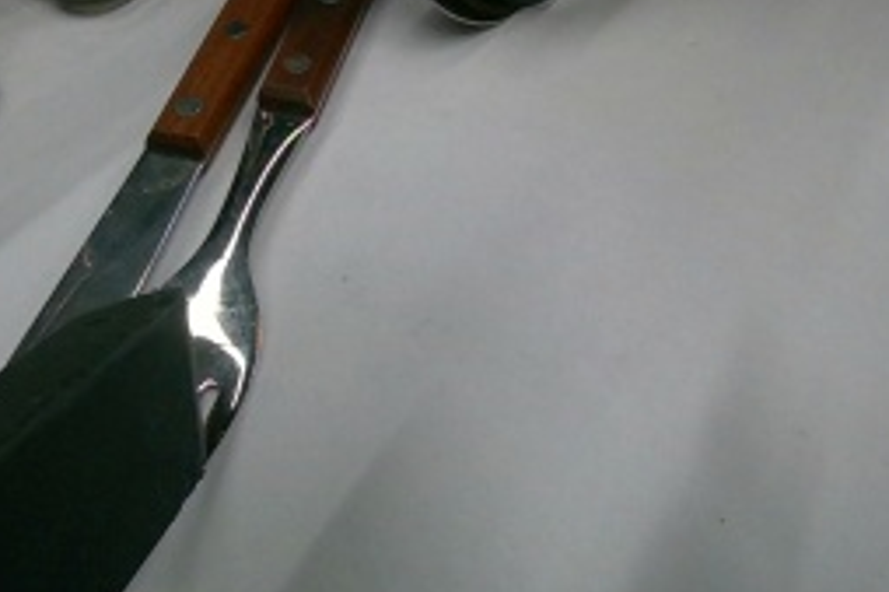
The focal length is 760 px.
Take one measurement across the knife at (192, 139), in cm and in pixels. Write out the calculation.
True span ≈ 1.4 cm
Edge pixels: (159, 119), (216, 153)
Span in the image = √((216 − 159)² + (153 − 119)²) = 66 px
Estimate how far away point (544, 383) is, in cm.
14.1
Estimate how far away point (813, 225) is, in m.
0.17
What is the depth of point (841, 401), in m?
0.14
